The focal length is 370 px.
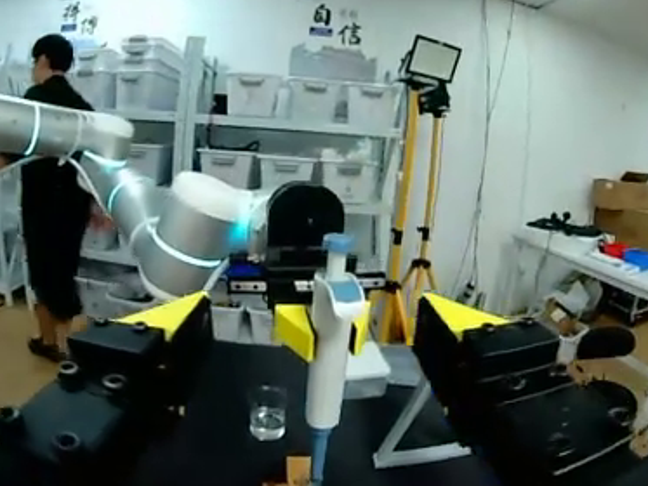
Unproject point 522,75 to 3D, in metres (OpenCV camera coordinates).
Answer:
(1.621, -1.266, 2.412)

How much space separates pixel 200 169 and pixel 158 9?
4.320 ft

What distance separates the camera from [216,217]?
1.384 feet

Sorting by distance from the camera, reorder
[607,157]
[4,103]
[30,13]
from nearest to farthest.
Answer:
[4,103]
[30,13]
[607,157]

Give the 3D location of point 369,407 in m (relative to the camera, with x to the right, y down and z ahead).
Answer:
(0.088, 0.329, 0.673)

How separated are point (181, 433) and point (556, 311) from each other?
230.2 cm

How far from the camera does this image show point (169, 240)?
424 mm

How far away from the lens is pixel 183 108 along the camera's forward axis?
173.4 centimetres

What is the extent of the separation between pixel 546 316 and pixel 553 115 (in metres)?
1.670

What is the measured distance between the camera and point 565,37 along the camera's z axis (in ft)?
7.761

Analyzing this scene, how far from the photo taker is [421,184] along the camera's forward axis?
248.6cm

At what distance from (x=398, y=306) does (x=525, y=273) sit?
4.711ft

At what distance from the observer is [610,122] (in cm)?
260.5

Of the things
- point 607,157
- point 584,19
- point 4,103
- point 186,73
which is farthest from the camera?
point 607,157

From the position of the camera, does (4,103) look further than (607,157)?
No

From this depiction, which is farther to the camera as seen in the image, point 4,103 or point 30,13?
point 30,13

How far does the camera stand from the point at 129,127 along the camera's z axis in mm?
654

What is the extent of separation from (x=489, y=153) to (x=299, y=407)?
97.06 inches

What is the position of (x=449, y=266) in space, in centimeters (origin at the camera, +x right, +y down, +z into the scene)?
(94.3, 20.3, 268.0)

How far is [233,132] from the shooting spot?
86.92 inches

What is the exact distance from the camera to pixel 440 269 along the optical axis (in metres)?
2.679

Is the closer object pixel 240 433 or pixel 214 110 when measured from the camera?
pixel 240 433

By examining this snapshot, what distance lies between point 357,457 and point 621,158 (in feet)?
12.401
